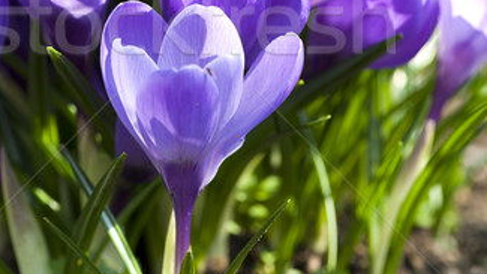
- For my lab report, what is the width of the purple crocus flower near <191, 92>? Measure in m. Just the number.
= 0.037
- How far does the green stem near <394, 208> lie from the point of view of this shot? Measure in m. Just the number.
= 0.358
- need distance the green stem near <394, 208> to the purple crocus flower near <191, 92>
Measure in m. Just the number.
= 0.098
